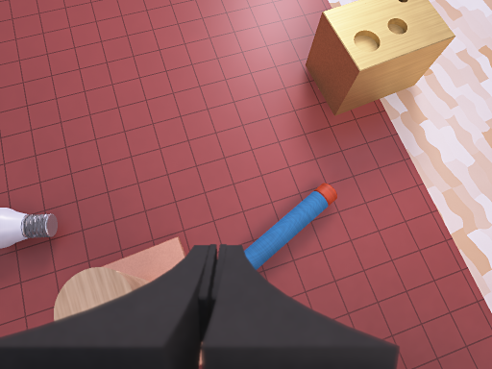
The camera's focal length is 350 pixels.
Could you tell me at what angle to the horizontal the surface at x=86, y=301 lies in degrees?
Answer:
0
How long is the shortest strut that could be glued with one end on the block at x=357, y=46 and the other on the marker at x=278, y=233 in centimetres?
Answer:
6
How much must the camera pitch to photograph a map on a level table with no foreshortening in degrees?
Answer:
19
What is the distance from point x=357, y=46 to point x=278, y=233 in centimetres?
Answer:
12
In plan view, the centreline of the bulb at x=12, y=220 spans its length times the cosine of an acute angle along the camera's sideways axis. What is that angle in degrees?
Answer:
3
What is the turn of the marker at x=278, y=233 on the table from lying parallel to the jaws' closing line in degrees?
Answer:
41
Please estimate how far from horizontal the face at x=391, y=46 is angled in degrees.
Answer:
0
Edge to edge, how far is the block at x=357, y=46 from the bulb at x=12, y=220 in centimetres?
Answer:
19
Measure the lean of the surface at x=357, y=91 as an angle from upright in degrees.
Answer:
0
